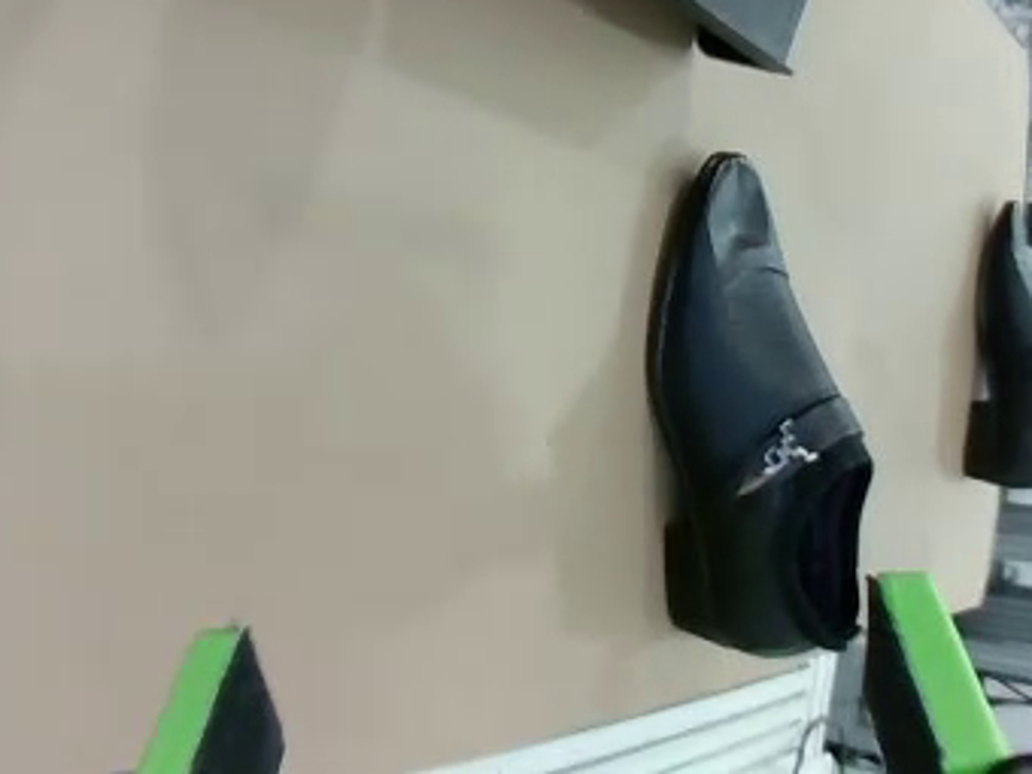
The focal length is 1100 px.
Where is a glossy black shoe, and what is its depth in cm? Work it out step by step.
Pixel: (760, 429)
Edges: (736, 157), (781, 653)
Size in the image = √((781 − 736)² + (653 − 157)²) = 498 px
Real size ≈ 26.7 cm
Depth = focal length × real size ÷ size in the image = 1100 × 26.7 ÷ 498 = 59.0 cm
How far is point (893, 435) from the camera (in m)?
0.850
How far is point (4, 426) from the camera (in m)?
0.309
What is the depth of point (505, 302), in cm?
48.5
